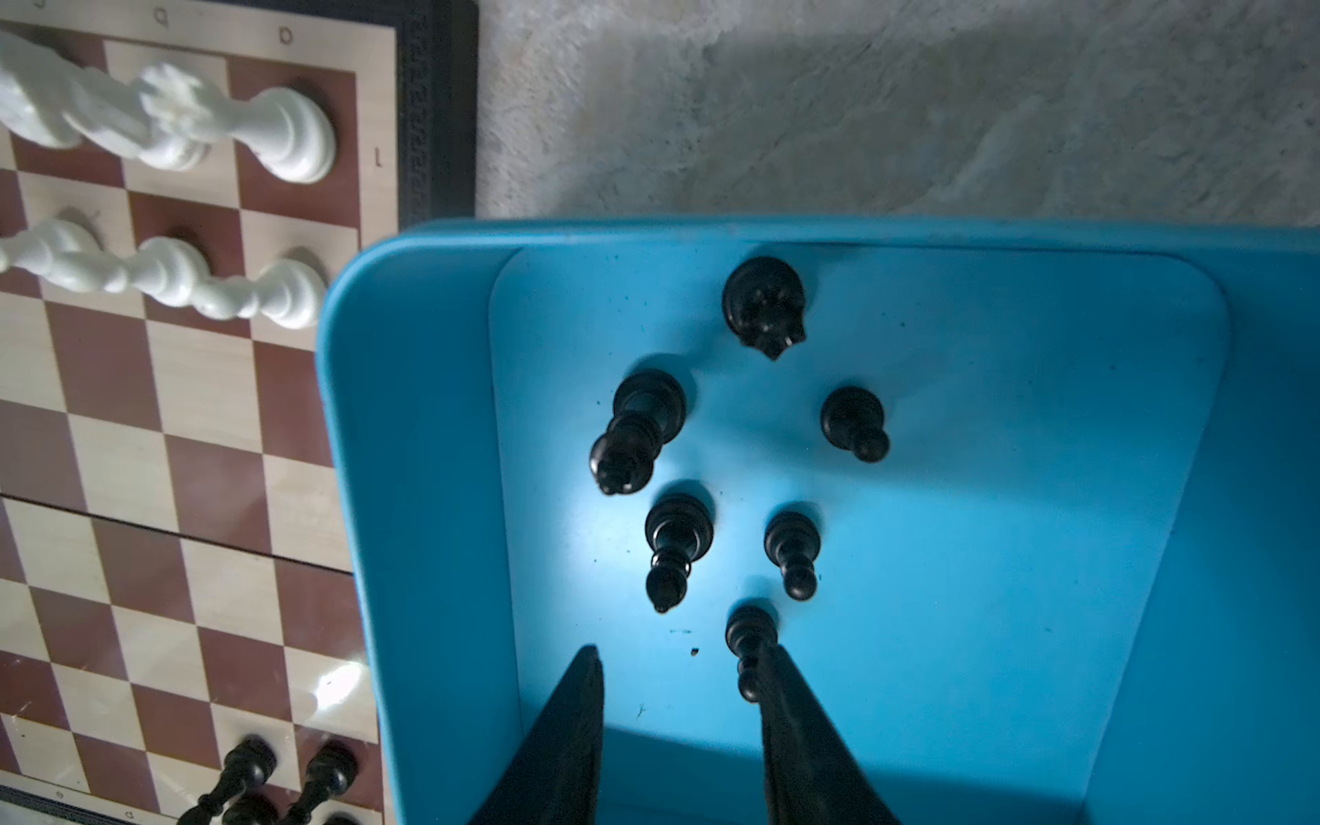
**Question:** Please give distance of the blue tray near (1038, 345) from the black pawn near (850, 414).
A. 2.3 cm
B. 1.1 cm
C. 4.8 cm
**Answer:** C

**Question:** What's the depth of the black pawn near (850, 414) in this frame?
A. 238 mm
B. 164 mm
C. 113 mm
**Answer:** C

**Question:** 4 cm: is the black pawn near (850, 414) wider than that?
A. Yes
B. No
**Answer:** B

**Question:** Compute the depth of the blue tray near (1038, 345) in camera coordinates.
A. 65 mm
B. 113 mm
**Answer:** B

